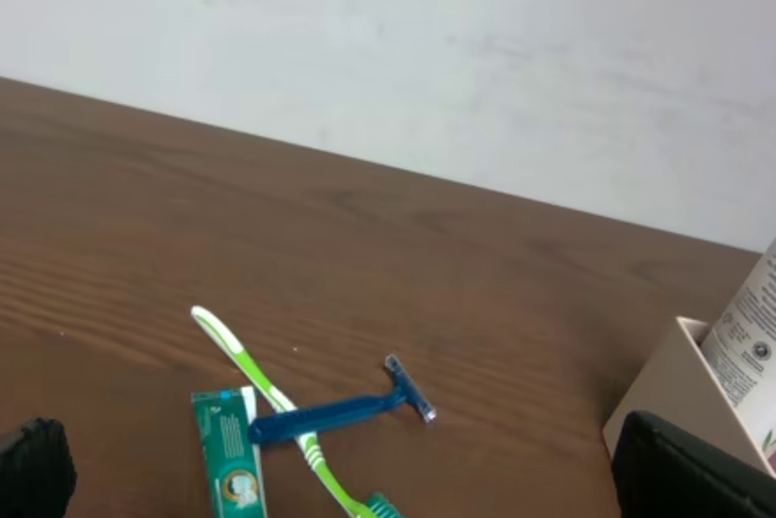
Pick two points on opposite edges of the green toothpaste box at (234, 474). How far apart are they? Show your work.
Physical size ≈ 2.3 cm
Edges: (207, 478), (260, 472)
Apparent size = sqrt((260 - 207)^2 + (478 - 472)^2) = 53 px
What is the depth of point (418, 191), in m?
0.582
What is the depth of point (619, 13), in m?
0.512
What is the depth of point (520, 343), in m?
0.404
